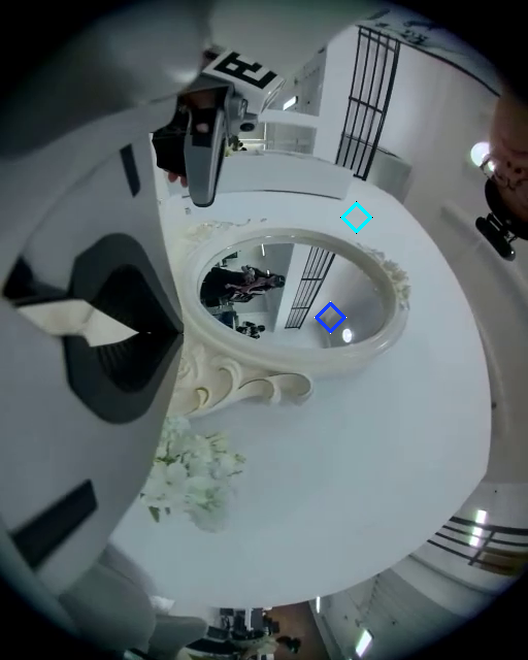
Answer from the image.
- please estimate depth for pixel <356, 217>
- 719mm.
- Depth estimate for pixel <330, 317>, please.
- 375mm.
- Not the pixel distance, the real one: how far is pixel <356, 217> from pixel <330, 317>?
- 834mm.
